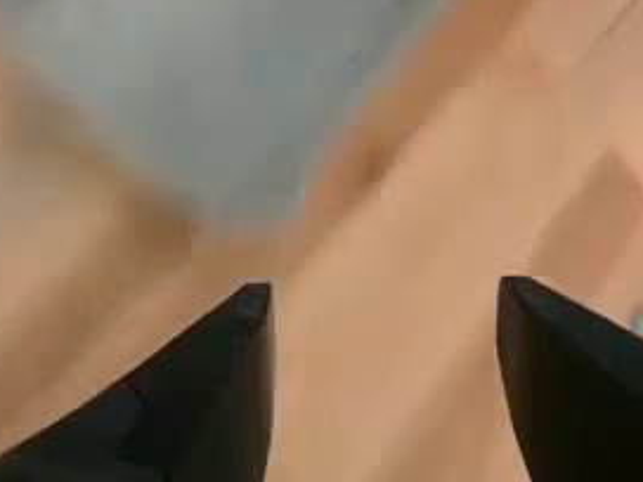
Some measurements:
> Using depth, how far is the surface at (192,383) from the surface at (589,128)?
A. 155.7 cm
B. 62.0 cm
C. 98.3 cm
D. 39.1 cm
D
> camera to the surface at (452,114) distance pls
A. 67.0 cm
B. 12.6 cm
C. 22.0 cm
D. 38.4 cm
D
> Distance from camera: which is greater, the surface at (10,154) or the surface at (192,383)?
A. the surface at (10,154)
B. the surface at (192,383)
A
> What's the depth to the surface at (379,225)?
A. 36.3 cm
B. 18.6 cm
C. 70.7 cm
A
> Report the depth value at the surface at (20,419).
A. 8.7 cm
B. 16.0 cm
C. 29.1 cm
C
